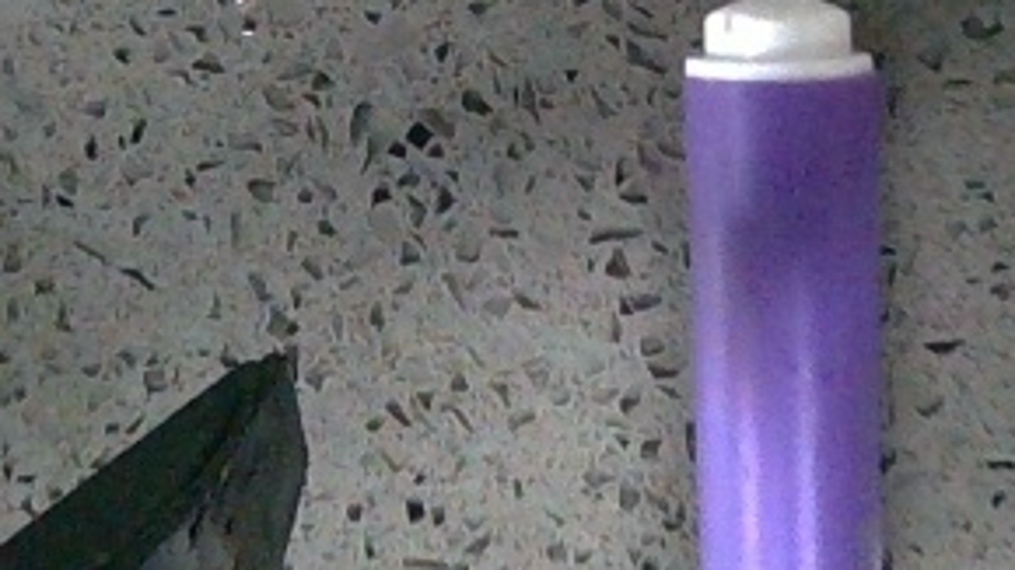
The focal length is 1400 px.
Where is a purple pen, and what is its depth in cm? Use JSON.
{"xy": [782, 103], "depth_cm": 11.0}
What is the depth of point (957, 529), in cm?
12.4
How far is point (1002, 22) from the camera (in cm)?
11.9
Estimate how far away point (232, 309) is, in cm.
12.5
